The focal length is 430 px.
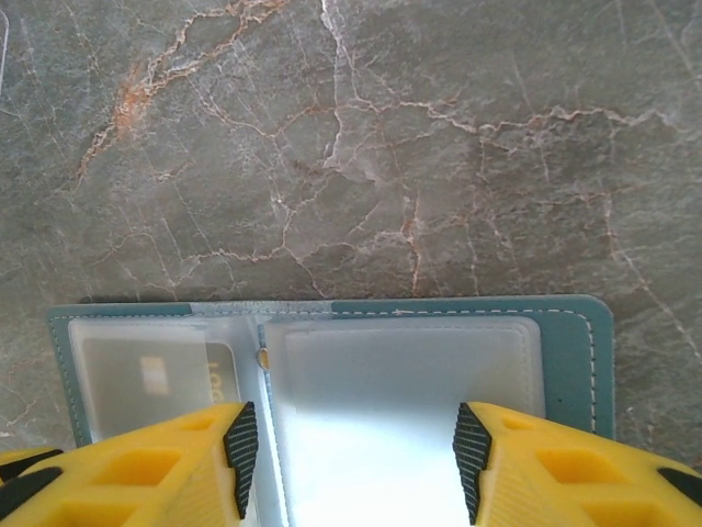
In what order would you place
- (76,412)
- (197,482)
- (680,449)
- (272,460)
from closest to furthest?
(197,482) → (680,449) → (272,460) → (76,412)

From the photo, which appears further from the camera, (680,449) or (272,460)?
(272,460)

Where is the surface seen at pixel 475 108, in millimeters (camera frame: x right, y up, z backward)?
(24, 30, -85)

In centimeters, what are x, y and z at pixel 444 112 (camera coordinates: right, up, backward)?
(1.8, 3.0, -8.8)

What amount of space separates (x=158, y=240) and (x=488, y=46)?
3.86 inches

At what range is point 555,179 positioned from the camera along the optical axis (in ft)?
0.270

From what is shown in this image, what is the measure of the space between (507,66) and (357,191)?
3.9cm

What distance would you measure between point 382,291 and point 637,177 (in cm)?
5.5

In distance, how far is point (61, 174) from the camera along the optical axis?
5.17 inches

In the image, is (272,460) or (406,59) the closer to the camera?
(406,59)

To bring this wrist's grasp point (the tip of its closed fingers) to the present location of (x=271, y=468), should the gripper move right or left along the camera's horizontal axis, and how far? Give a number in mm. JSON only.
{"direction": "left", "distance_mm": 22}

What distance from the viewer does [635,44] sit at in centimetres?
7.4

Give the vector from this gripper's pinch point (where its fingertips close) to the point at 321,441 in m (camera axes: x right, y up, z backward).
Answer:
(-0.008, -0.009, -0.010)

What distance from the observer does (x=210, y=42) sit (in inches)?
4.10

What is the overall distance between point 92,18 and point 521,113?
11.5cm

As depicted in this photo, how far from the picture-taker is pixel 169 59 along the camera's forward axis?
0.359 feet

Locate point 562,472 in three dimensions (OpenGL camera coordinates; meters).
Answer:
(0.034, -0.035, -0.071)

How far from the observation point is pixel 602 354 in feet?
0.274

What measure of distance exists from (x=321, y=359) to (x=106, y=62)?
10.0cm

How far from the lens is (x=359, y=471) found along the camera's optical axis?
4.00 inches

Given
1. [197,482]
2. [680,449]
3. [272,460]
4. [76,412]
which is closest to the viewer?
[197,482]

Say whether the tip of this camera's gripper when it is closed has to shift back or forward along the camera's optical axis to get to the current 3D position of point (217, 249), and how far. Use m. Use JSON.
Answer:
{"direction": "forward", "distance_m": 0.022}

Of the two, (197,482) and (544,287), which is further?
(544,287)

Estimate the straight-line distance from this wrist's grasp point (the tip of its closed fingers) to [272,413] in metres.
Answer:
0.026

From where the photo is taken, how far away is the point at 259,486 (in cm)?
11.4

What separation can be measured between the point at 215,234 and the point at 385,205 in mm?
48

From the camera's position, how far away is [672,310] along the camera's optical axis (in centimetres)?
7.9
